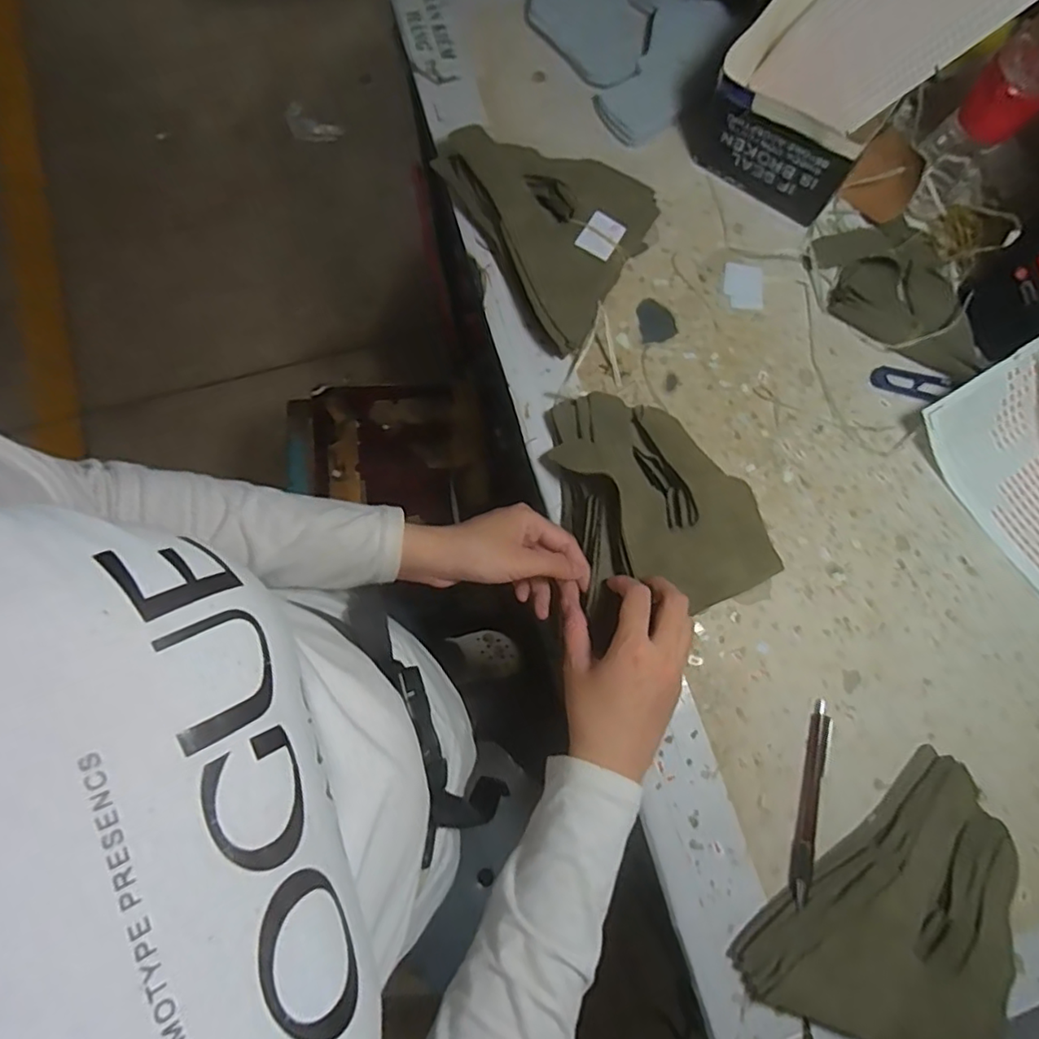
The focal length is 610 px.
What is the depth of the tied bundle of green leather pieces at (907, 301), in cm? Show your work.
Opposite edges: (884, 224), (956, 384)
Real span ~ 15.5 cm
Apparent span = sqrt((956 - 884)**2 + (384 - 224)**2) = 175 px
Depth = focal length * real span / apparent span = 610 * 15.5 / 175 = 54.0 cm
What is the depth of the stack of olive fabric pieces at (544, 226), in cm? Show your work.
Opposite edges: (454, 130), (591, 331)
Real span ~ 21.5 cm
Apparent span = sqrt((591 - 454)**2 + (331 - 130)**2) = 243 px
Depth = focal length * real span / apparent span = 610 * 21.5 / 243 = 54.0 cm
